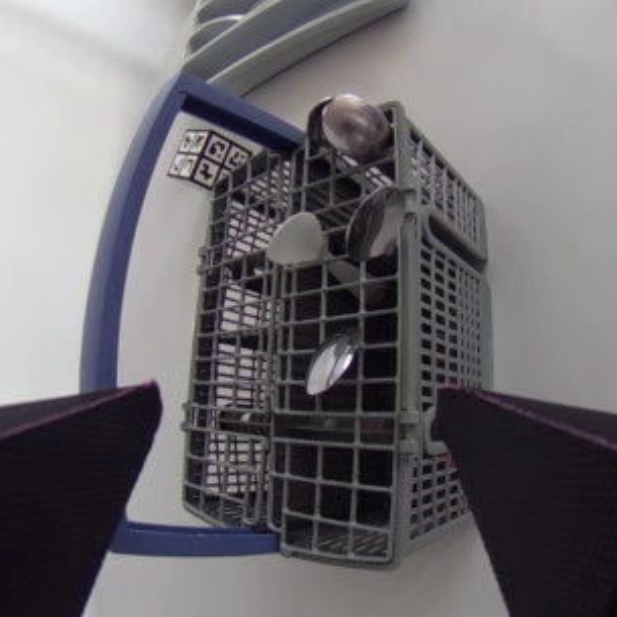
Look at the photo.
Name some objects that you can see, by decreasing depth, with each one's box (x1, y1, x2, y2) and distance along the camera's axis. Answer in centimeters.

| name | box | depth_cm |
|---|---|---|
| metal spoon | [307, 95, 390, 164] | 20.8 |
| metal spoon | [305, 328, 360, 396] | 18.5 |
| gray plastic cutlery basket | [182, 103, 492, 566] | 17.8 |
| metal spoon | [346, 186, 407, 261] | 17.4 |

